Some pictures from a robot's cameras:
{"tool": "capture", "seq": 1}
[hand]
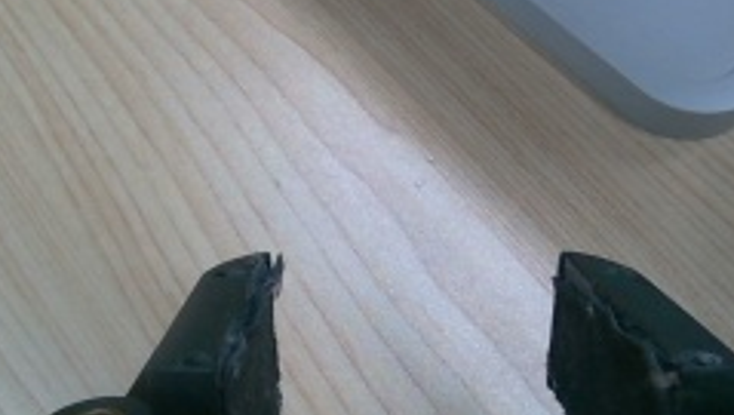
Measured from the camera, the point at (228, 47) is 20 cm away.
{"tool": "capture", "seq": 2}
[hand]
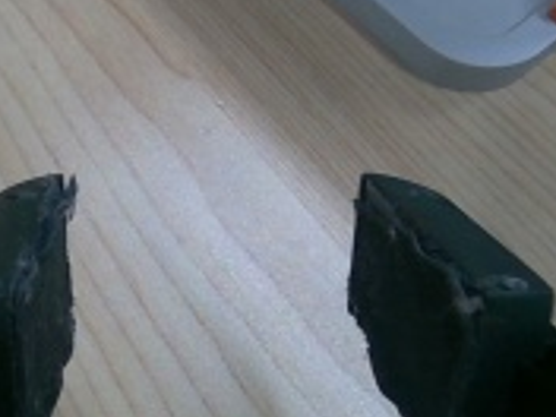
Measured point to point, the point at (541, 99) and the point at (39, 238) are 15 cm apart.
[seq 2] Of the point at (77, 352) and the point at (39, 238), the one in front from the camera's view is the point at (39, 238).
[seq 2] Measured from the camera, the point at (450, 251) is 8 cm away.
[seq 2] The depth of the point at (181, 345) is 16 cm.
